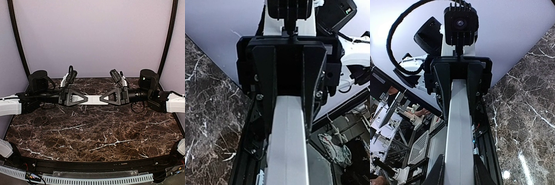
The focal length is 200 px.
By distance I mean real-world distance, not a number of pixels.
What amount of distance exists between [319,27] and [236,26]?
50.7cm

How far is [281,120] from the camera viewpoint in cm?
12.4

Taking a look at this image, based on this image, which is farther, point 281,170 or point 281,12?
point 281,12

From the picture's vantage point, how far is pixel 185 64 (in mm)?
544

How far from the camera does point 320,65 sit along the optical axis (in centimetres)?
15.6

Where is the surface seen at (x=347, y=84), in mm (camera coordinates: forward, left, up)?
(526, -187, 20)

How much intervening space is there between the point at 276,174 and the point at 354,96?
772mm

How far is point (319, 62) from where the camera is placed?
0.157m

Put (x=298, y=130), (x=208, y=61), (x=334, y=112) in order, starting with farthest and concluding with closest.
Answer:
(x=334, y=112) > (x=208, y=61) > (x=298, y=130)

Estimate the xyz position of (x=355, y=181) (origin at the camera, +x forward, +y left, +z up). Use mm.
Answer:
(3032, -1305, -1494)

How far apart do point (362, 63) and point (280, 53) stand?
0.322m

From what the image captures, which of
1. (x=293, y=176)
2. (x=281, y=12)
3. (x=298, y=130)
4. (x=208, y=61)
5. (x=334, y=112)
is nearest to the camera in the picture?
(x=293, y=176)

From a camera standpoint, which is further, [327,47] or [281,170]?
[327,47]

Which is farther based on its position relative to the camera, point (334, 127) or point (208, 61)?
point (334, 127)

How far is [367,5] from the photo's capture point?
0.616 m

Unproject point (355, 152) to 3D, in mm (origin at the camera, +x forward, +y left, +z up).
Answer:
(3433, -1436, -1106)

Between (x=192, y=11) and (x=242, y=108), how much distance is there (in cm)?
39.3

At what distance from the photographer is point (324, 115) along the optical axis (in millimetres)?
847

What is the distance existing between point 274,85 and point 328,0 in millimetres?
141

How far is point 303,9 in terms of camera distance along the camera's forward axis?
0.150 m

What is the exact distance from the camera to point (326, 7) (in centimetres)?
22.4

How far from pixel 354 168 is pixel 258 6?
3.332m

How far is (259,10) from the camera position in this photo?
2.131ft
